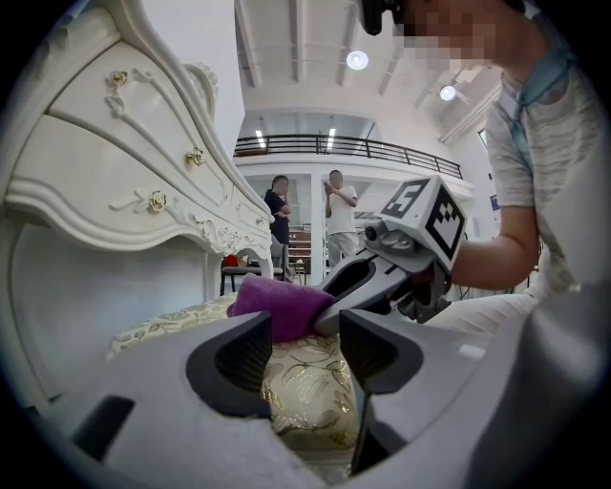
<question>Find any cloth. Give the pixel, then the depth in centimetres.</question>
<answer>277,301, 11.6 cm</answer>
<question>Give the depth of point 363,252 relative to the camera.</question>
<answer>17.8 cm</answer>
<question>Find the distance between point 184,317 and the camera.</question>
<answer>14.3 cm</answer>
